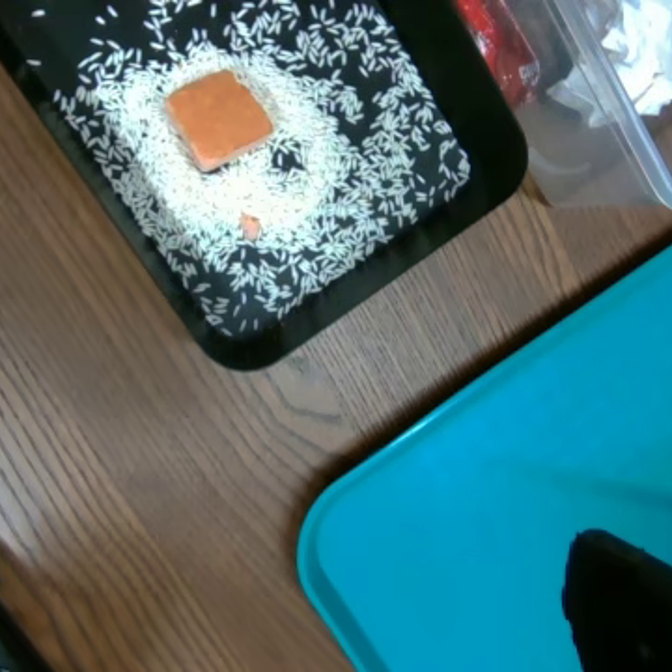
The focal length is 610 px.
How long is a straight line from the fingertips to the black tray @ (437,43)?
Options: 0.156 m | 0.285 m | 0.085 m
0.285 m
